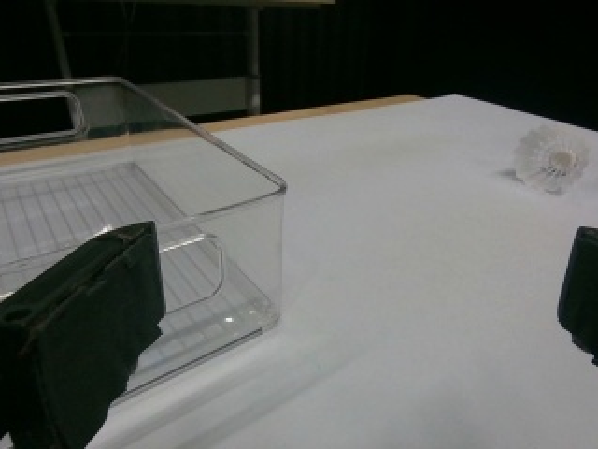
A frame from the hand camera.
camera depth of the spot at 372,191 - 35.6 centimetres.
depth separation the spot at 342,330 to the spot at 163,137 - 7.5 centimetres.
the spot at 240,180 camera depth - 20.7 centimetres.
